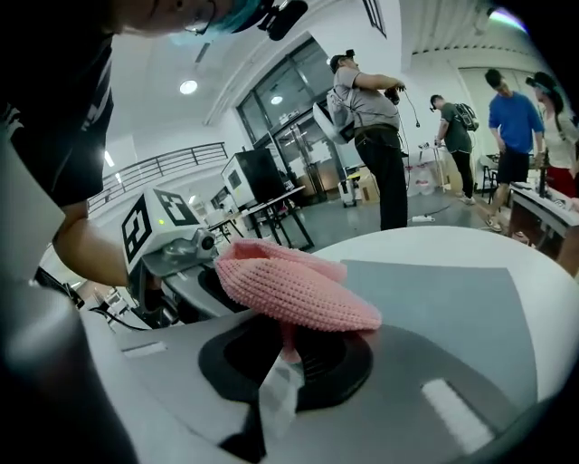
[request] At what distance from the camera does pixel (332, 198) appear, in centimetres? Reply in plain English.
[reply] Relative to the camera, pixel (332, 198) sits at a depth of 374.7 cm.
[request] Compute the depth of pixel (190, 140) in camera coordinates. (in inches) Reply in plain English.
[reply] The depth of pixel (190, 140) is 144.1 in.
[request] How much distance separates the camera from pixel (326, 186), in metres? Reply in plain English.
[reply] The estimated depth of pixel (326, 186) from the camera is 3.687 m.
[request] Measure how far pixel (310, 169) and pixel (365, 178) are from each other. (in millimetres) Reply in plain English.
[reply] The straight-line distance between pixel (310, 169) and pixel (365, 178) is 1824 mm.
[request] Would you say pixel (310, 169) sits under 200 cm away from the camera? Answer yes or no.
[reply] No
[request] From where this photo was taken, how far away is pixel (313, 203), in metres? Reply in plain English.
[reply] Looking through the camera, pixel (313, 203) is about 4.149 m away.
